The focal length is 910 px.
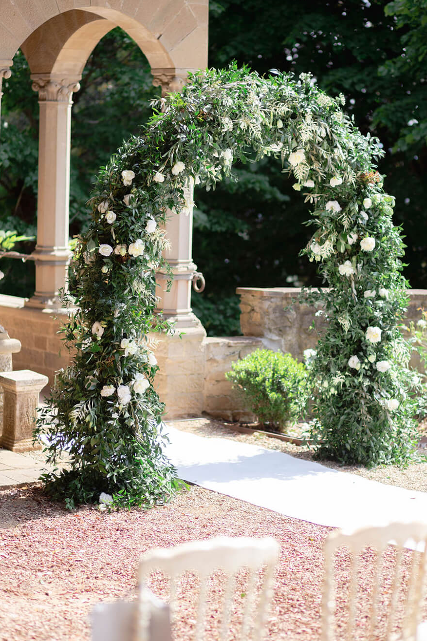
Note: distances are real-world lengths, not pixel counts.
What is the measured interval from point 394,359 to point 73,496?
289cm

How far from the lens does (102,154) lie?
14.3m

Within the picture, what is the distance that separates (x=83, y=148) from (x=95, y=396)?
385 inches

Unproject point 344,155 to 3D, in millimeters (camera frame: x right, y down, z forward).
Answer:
(990, -1245, 6823)

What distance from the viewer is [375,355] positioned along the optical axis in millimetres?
7158

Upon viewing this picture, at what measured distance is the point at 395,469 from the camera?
7.13 metres

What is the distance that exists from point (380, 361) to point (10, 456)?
9.68 ft

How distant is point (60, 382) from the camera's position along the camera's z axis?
6082 mm

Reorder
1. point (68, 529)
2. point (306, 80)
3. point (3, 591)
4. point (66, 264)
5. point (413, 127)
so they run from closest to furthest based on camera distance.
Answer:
point (3, 591), point (68, 529), point (306, 80), point (66, 264), point (413, 127)

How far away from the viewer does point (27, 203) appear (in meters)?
15.1

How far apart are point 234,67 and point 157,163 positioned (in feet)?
2.82

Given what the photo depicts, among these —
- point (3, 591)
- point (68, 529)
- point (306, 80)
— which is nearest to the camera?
point (3, 591)

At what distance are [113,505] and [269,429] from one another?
3183 millimetres

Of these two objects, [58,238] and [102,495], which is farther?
[58,238]

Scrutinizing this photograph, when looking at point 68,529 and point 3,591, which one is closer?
point 3,591

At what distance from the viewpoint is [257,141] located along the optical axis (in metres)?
6.49

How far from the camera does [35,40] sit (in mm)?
9405

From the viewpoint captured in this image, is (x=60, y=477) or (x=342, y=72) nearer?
(x=60, y=477)

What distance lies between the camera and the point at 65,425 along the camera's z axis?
6044mm

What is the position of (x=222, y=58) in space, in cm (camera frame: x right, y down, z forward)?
(13, -391, 1355)

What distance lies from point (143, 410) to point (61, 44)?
4.85 m

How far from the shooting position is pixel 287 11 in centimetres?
1391

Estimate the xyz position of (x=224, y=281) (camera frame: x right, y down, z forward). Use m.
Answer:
(0.19, -0.71, 16.46)
